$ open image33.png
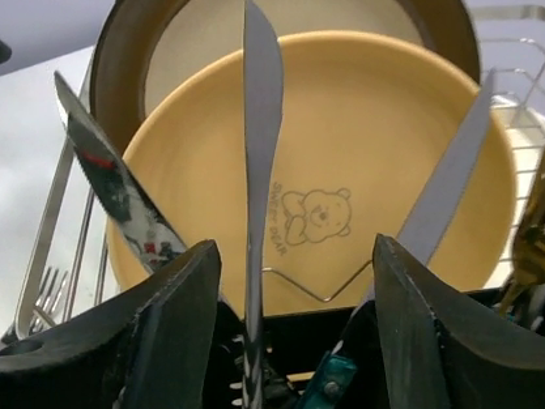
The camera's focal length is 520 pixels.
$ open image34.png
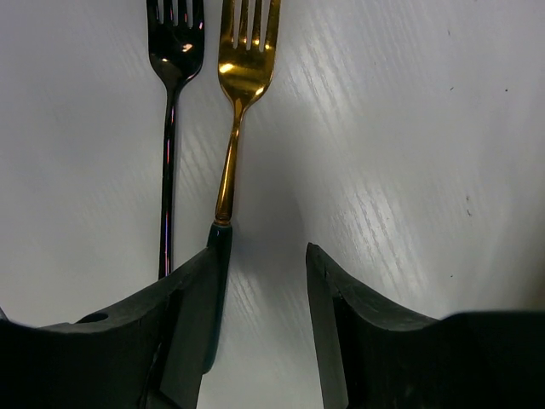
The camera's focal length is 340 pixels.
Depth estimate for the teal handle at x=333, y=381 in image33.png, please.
Around 200 millimetres.
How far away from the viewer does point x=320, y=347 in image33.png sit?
217 millimetres, roughly.
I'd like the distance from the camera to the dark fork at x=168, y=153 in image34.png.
150 millimetres.
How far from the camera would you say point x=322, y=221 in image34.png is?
About 157 millimetres.
